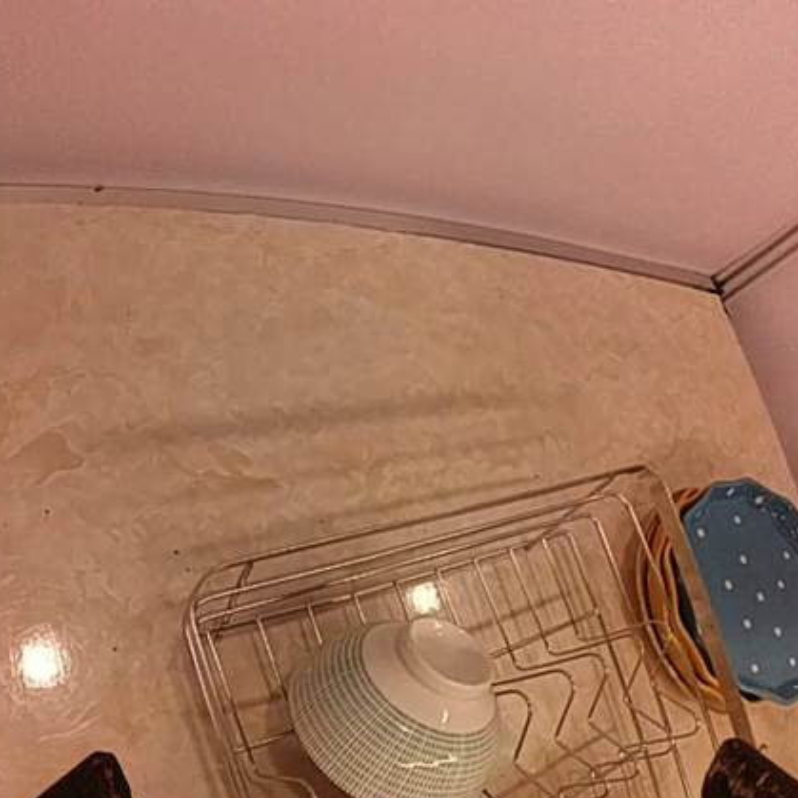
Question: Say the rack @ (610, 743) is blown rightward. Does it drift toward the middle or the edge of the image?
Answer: The edge.

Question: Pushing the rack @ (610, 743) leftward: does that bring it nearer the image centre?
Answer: Yes.

